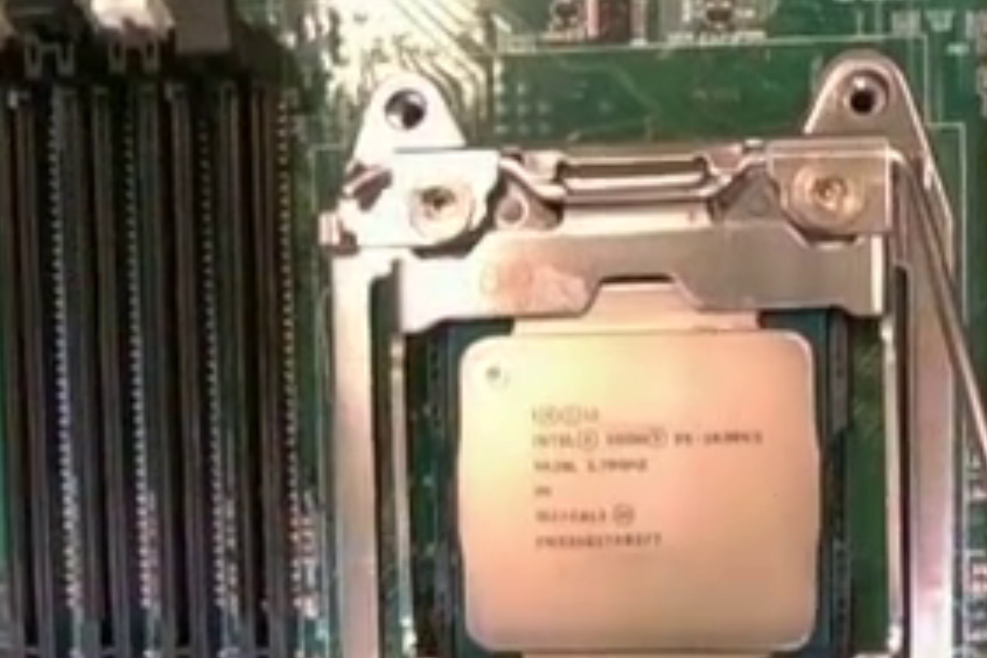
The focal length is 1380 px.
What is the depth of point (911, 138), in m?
0.165
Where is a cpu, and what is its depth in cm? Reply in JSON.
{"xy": [635, 495], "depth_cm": 16.5}
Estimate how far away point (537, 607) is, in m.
0.167
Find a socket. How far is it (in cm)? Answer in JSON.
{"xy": [642, 232], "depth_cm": 16.5}
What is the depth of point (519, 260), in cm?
16.6
